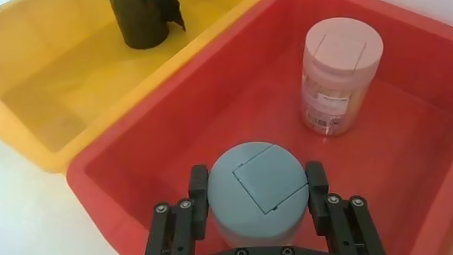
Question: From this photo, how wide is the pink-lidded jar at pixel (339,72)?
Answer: 4.7 cm

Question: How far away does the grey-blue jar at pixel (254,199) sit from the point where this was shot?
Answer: 15.7 cm

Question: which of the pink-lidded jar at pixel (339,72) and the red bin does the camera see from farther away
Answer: the red bin

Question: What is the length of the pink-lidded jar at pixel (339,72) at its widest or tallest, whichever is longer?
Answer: 8.8 cm

